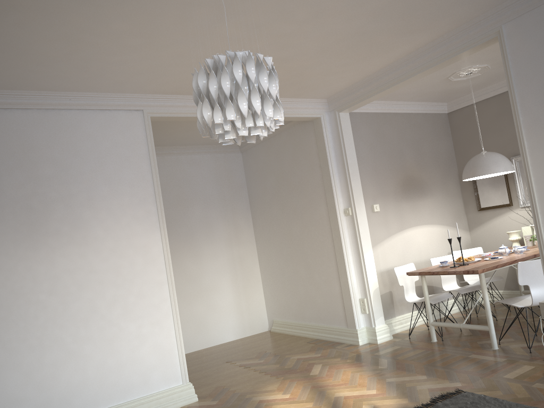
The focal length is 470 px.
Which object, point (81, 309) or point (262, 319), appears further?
point (262, 319)

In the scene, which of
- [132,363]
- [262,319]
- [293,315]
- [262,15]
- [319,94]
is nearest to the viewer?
[262,15]

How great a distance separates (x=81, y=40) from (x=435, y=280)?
490cm

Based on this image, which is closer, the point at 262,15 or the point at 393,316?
the point at 262,15

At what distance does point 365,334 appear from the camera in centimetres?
528

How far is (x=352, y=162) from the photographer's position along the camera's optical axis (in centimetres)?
536

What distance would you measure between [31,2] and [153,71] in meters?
1.27

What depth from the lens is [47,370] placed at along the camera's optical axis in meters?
3.65

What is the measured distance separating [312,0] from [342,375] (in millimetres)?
3113

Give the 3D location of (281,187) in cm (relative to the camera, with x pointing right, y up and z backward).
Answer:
(13, 32, -627)

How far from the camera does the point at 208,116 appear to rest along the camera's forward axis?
1806mm

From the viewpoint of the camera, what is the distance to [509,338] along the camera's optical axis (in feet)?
15.0

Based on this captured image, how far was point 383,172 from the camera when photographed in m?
5.81

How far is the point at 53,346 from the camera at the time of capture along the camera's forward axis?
3.69m

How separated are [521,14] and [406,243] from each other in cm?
300

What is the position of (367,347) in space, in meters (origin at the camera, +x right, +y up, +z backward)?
(1.04, -1.47, -5.09)

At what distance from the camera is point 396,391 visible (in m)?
3.65

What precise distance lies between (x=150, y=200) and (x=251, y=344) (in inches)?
110

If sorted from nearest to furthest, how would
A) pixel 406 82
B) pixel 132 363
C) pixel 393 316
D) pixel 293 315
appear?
pixel 132 363 → pixel 406 82 → pixel 393 316 → pixel 293 315

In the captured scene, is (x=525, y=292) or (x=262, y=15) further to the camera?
(x=525, y=292)

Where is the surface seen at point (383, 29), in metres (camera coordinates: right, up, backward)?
(0.87, 1.42, -3.67)

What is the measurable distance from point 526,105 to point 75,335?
13.0 feet

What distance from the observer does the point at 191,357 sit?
5957 millimetres
